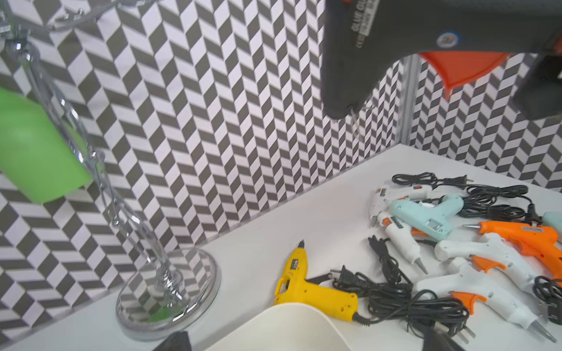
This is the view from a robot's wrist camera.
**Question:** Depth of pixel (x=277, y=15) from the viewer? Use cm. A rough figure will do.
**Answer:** 46 centimeters

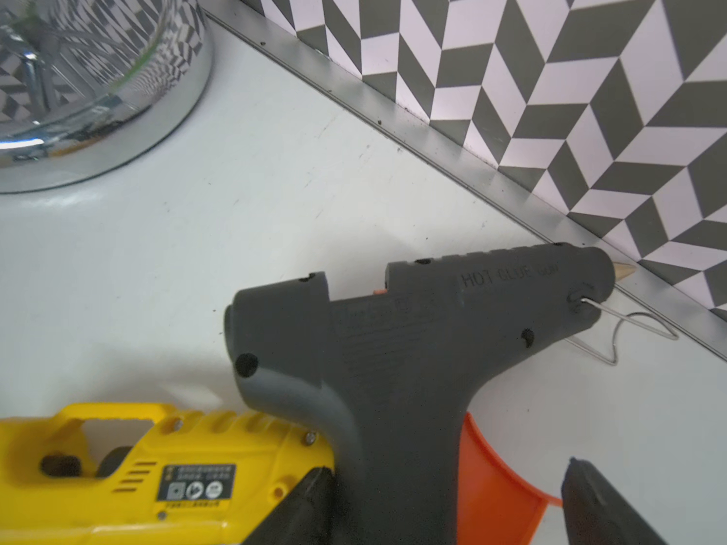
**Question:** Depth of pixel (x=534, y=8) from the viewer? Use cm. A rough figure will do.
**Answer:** 14 centimeters

